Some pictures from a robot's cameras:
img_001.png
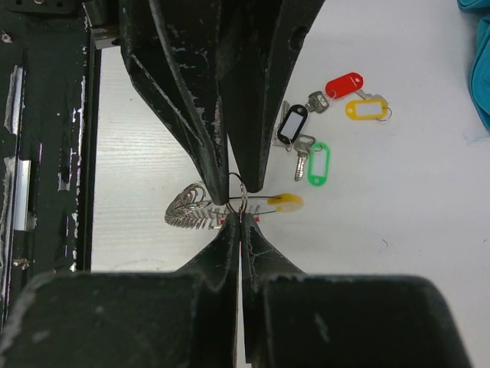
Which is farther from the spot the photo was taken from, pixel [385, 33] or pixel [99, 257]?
Pixel [385, 33].
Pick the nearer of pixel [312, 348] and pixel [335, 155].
Pixel [312, 348].
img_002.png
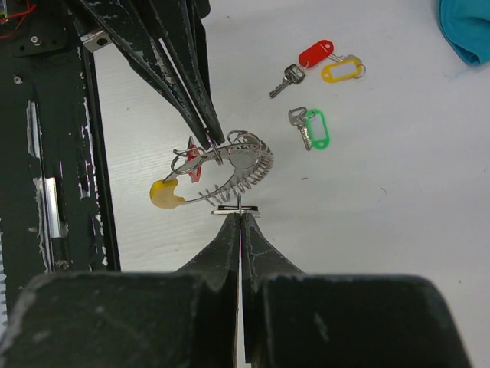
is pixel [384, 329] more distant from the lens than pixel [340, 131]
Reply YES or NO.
NO.
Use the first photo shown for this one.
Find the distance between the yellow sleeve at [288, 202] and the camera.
0.317 metres.
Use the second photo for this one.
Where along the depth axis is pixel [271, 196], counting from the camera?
0.337 metres.
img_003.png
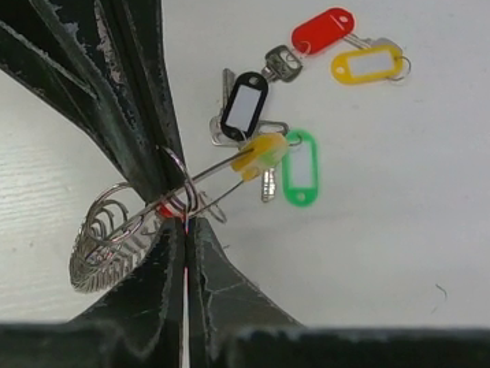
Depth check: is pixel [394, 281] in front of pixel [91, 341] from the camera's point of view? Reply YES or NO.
NO.
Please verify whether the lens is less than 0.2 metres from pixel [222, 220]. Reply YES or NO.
NO.
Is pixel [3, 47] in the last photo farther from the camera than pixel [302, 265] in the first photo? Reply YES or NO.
NO.
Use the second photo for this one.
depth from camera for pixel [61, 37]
0.361 metres.
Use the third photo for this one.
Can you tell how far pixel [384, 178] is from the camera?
0.344 metres.
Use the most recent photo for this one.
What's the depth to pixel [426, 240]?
0.339 metres.
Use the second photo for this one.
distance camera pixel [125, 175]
0.345 metres.
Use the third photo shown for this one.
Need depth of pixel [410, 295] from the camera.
0.329 metres.
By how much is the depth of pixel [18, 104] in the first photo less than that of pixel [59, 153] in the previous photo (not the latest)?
0.050 metres.
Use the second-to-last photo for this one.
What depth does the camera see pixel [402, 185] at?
0.336 metres.
